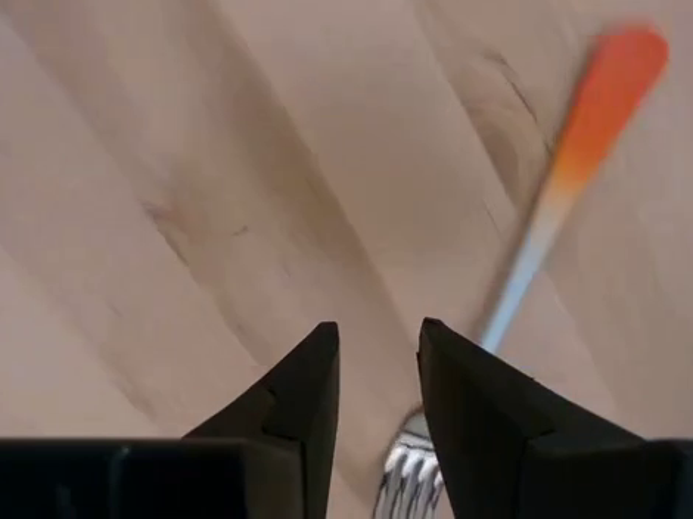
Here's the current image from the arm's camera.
axial distance tip to the orange-handled fork @ (x=563, y=180) (centimetres) ... 3.1
in-plane offset from the gripper axis to the orange-handled fork @ (x=563, y=180) (centimetres) ... 5.0 to the right, then 3.0 up
